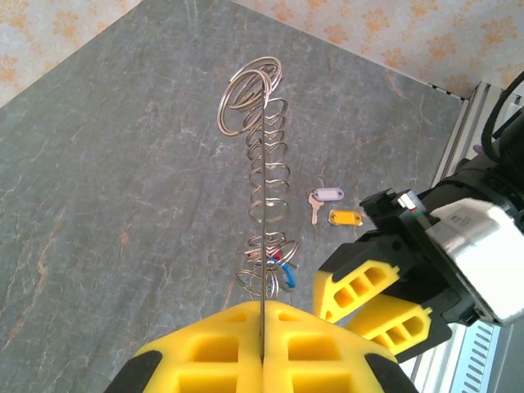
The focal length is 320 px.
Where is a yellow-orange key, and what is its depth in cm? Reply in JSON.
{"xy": [339, 217], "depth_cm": 49.3}
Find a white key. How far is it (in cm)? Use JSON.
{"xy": [315, 204], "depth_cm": 50.5}
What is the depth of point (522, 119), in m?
0.185
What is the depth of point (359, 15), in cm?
67.9
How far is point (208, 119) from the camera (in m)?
0.571
